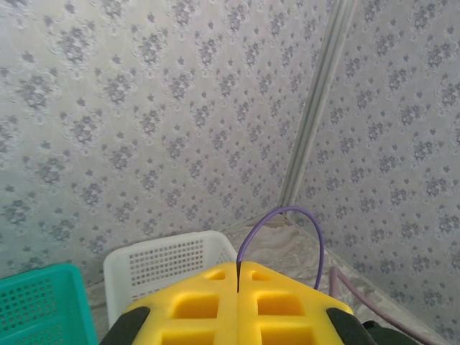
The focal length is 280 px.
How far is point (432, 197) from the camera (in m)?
0.642
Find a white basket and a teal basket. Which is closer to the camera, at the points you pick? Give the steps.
White basket: pixel (141, 269), depth ~ 60.5 cm
Teal basket: pixel (44, 302), depth ~ 52.0 cm
Depths: 52.0 < 60.5
Closer: teal basket
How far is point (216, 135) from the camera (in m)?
0.656
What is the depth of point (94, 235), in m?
0.574
